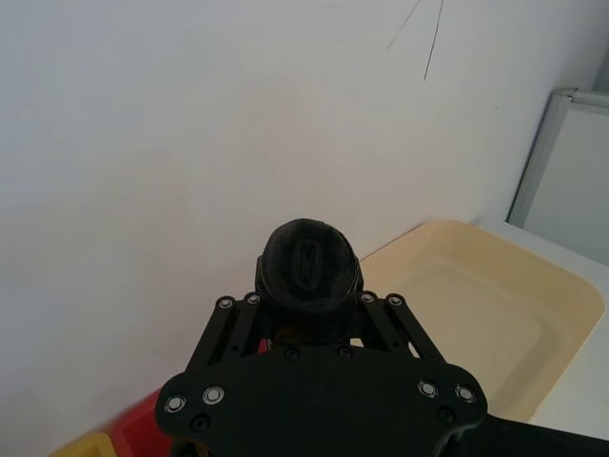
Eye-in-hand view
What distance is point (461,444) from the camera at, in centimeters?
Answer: 9.6
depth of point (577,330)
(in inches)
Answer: 18.5
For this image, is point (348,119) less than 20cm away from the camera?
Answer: no
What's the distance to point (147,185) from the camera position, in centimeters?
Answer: 26.7
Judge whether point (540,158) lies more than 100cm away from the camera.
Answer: no
